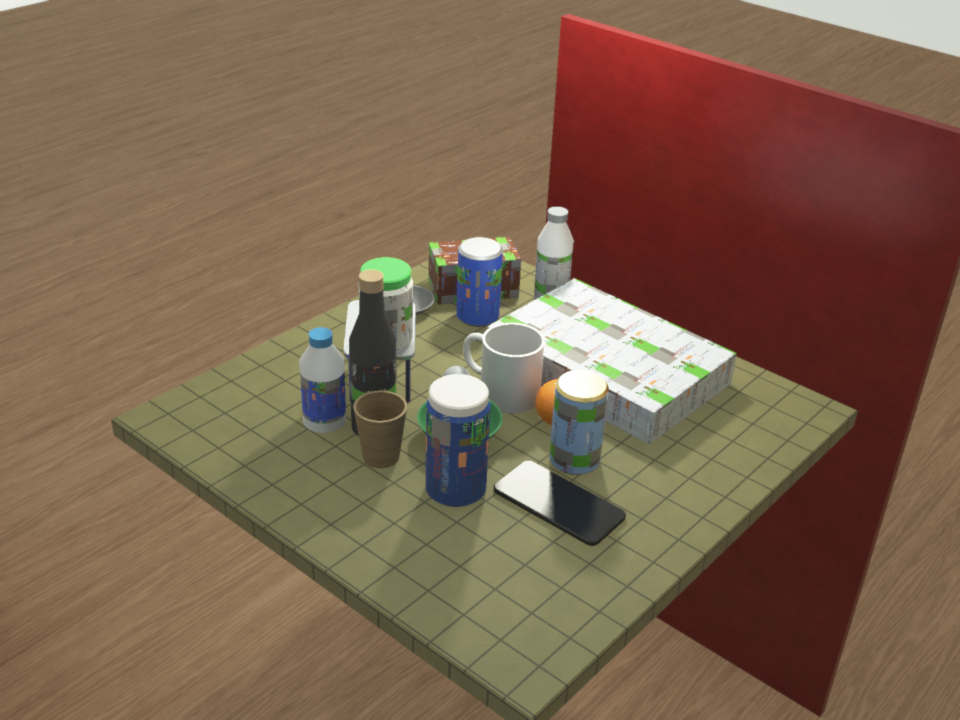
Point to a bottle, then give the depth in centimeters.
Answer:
(553, 253), 175.0 centimeters

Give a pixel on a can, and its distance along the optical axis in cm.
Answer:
(578,422), 142.5 cm

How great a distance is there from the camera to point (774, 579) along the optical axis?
2.160 metres

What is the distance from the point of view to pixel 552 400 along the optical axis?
5.005 feet

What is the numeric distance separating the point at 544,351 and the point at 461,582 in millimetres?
417

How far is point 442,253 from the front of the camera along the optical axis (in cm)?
180.4

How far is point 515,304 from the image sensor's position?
182.0 cm

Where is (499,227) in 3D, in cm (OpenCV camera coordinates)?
(6.5, -44.2, 386.8)

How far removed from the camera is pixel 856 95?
5012 millimetres

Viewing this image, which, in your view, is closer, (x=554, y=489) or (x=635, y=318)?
(x=554, y=489)

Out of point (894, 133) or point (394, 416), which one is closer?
point (394, 416)

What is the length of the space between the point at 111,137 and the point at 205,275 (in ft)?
3.773

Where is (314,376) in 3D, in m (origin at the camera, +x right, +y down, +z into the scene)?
(-0.211, 0.021, 1.481)

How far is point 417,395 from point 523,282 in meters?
0.358

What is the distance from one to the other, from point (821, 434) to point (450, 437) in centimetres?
54.1

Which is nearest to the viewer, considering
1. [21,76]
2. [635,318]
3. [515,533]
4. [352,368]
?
[515,533]

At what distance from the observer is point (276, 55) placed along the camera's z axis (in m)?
5.167

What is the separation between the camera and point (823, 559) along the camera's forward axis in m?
2.062

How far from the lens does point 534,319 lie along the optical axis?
1.684 metres
